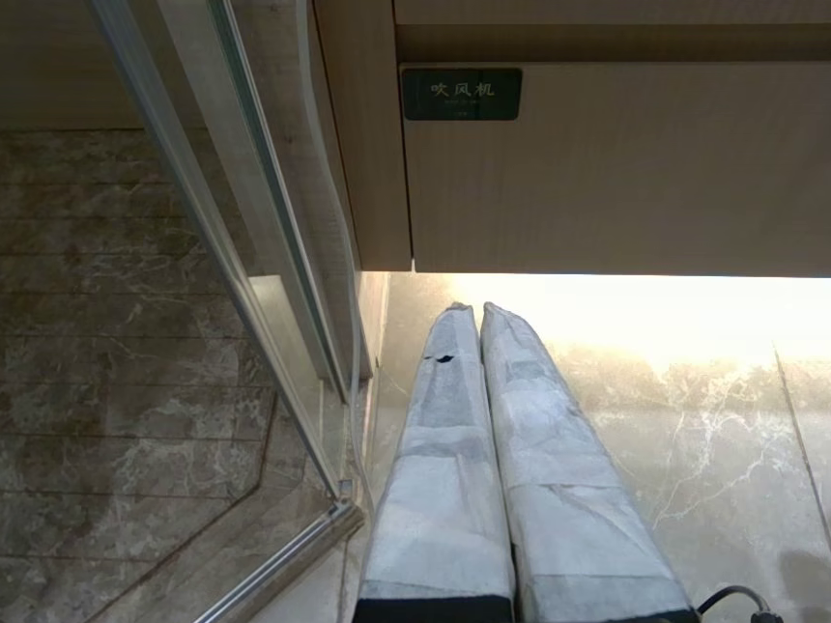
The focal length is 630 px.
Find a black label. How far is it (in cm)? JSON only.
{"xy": [448, 95], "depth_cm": 50.8}
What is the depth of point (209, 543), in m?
0.71
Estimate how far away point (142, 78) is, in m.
0.27
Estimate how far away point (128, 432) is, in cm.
78.8
